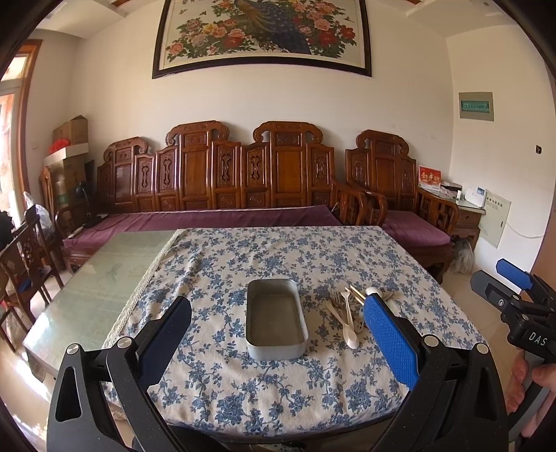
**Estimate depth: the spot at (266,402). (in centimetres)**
The distance between the lens and the spot at (266,402) is 29.5 centimetres.

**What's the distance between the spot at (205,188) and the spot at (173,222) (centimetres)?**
The vector from the spot at (205,188) to the spot at (173,222) has a length of 37.4 centimetres.

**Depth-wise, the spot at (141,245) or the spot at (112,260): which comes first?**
Between the spot at (141,245) and the spot at (112,260), the one closer to the camera is the spot at (112,260).

